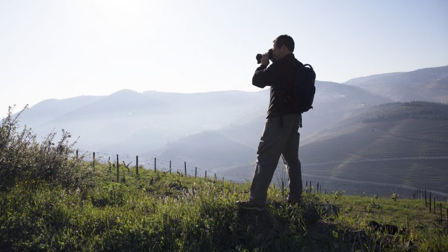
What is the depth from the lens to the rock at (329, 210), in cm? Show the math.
Edges: (321, 205), (338, 210)
True size across the line of sight ≈ 29.2 cm
Size in pixels = √((338 − 321)² + (210 − 205)²) = 18 px
Focal length ≈ 280 px
Distance = focal length × true size / size in pixels = 280 × 29.2 / 18 = 454.2 cm
